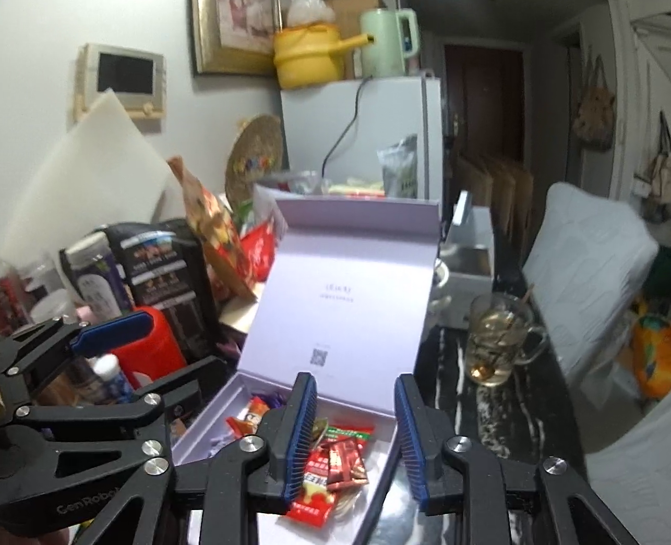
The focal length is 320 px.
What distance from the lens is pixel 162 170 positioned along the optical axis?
57.3cm

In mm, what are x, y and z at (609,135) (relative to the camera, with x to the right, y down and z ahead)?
(1557, -846, 1233)

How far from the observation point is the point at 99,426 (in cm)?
8.5

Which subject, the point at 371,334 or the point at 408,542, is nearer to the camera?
the point at 408,542

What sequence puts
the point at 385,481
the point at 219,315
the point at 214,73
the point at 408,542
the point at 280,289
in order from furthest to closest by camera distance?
the point at 214,73
the point at 219,315
the point at 280,289
the point at 385,481
the point at 408,542

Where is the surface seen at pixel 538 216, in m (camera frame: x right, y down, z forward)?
(1.955, -0.581, 2.647)

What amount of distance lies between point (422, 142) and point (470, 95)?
291.6 centimetres

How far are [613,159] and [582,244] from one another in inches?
53.06

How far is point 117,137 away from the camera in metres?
0.452

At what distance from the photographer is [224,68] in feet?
2.290

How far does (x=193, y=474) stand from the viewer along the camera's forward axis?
2.49 inches

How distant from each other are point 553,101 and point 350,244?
10.468 ft

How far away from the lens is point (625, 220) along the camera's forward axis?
448 millimetres

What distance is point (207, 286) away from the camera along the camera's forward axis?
446mm

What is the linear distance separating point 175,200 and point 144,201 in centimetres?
12.1

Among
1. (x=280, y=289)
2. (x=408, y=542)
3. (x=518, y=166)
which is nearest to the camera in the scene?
(x=408, y=542)

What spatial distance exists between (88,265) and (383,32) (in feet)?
3.130

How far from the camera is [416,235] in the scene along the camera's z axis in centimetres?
39.6

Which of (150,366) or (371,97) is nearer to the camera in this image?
(150,366)

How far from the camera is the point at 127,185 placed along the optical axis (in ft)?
1.611

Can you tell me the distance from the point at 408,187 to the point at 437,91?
0.415m

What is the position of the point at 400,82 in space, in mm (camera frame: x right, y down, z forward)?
(184, -569, 824)

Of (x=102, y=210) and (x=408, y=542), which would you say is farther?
(x=102, y=210)
